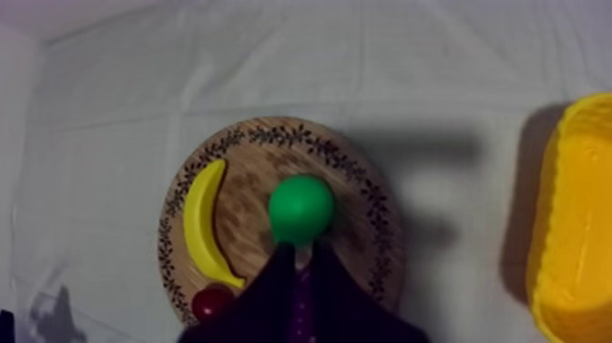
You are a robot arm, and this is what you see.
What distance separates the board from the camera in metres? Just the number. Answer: 0.398
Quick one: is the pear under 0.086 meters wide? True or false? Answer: true
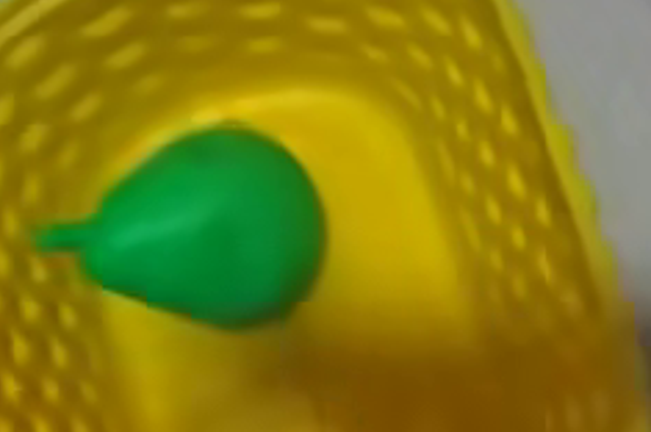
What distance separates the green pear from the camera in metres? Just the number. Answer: 0.344
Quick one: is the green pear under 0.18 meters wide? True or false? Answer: true
